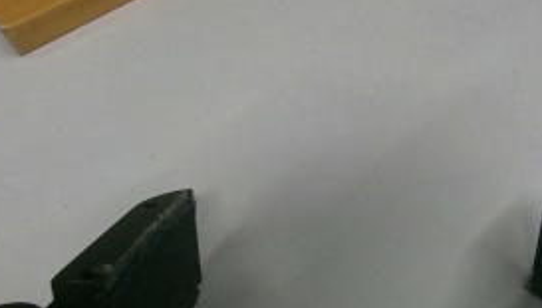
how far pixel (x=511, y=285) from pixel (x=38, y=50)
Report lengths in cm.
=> approx 15.6 cm
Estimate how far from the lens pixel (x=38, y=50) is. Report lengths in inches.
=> 5.9 in from the camera.
